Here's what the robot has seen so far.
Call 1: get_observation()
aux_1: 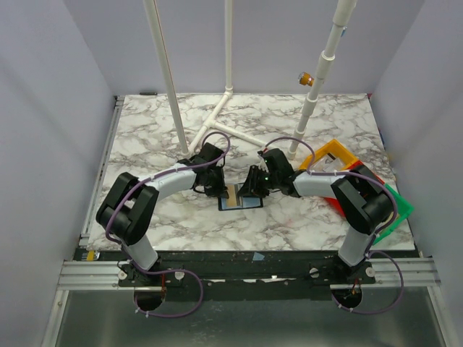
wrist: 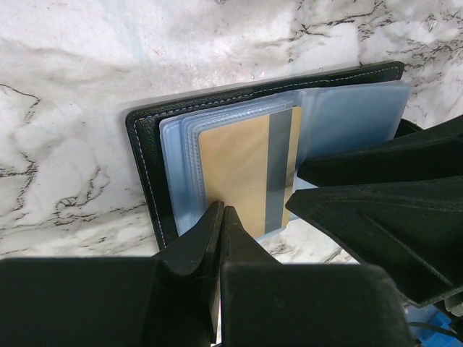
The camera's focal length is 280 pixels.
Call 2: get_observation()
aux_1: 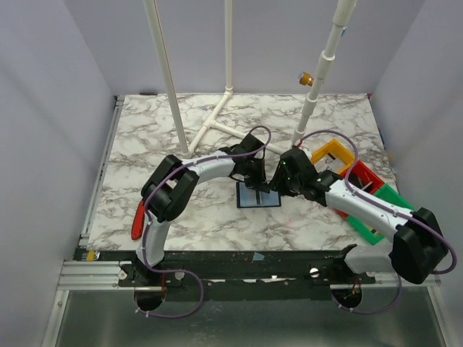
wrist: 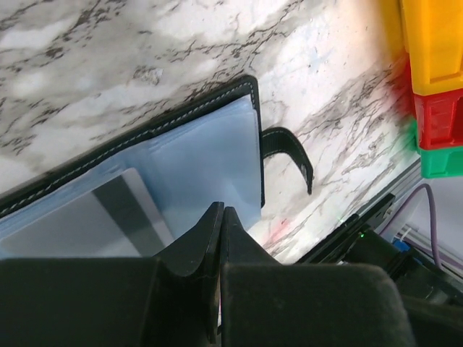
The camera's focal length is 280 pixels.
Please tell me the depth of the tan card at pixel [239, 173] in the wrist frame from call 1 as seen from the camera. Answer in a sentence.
The tan card at pixel [239, 173] in the wrist frame from call 1 has a depth from the camera of 146 millimetres.

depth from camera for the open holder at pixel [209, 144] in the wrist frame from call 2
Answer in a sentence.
The depth of the open holder at pixel [209, 144] in the wrist frame from call 2 is 141 millimetres.

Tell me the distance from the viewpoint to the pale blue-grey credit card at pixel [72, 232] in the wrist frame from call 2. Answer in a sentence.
The photo places the pale blue-grey credit card at pixel [72, 232] in the wrist frame from call 2 at a depth of 115 millimetres.

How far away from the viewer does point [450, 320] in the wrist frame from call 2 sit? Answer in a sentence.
From the lens, point [450, 320] in the wrist frame from call 2 is about 112 millimetres away.

